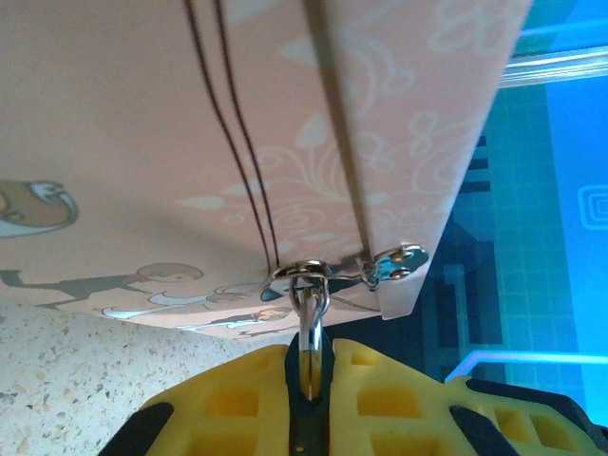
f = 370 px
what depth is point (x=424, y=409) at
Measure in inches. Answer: 2.5 inches
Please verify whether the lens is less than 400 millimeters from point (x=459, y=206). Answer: no
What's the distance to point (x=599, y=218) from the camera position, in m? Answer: 0.613 meters
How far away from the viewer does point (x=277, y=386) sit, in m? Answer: 0.070 meters
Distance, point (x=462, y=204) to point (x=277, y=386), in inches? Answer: 26.3 inches
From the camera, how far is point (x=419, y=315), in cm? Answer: 64.7 centimeters
